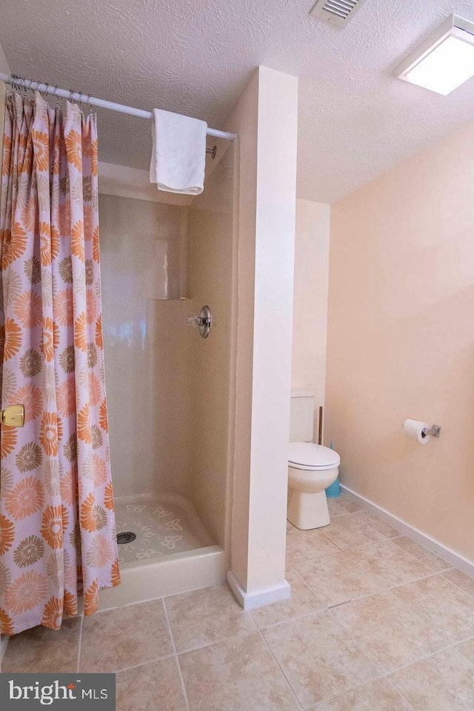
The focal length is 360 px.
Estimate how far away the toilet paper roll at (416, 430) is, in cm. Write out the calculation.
Edge pixels: (404, 421), (430, 438)
Real size ≈ 17.7 cm
Apparent size = √((430 − 404)² + (438 − 421)²) = 31 px
Depth = focal length × real size / apparent size = 360 × 17.7 / 31 = 205.5 cm
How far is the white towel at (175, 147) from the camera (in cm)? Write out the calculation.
Edge pixels: (180, 114), (175, 193)
Real size ≈ 34.4 cm
Apparent size = √((180 − 175)² + (193 − 114)²) = 79 px
Depth = focal length × real size / apparent size = 360 × 34.4 / 79 = 156.8 cm
